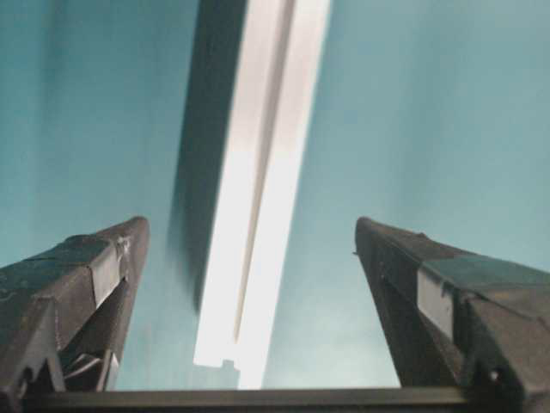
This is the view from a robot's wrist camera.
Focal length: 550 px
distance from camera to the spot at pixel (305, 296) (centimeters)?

Approximately 29.6 cm.

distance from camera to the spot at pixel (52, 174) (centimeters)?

Approximately 28.0 cm.

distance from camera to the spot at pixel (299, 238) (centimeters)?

Approximately 29.1 cm.

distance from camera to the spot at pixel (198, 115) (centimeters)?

Approximately 28.1 cm.

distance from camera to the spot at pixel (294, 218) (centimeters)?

Approximately 28.9 cm.

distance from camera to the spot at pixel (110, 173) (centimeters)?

Approximately 28.3 cm.

